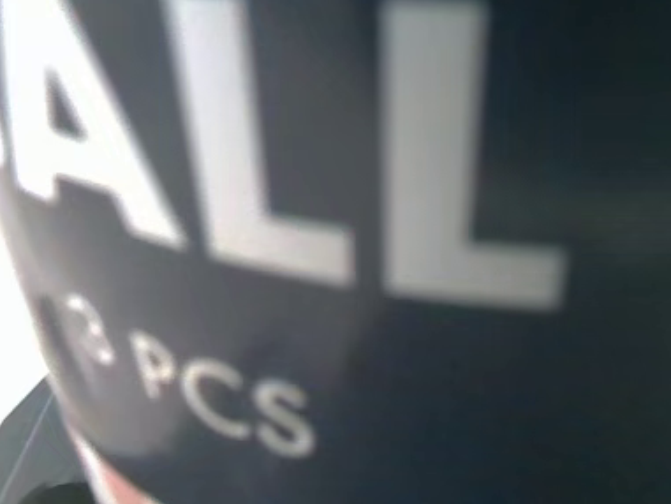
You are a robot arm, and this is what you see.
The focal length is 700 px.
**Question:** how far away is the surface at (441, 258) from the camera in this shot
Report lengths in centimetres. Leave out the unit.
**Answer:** 5.6

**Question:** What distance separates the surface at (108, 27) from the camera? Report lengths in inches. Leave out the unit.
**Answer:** 2.2

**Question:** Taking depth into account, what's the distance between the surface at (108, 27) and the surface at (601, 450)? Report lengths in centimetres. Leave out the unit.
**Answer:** 5.5

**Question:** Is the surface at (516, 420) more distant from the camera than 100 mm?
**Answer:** nope

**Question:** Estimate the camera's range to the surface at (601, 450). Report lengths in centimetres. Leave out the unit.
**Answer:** 6.1

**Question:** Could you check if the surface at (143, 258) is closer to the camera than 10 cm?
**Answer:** yep

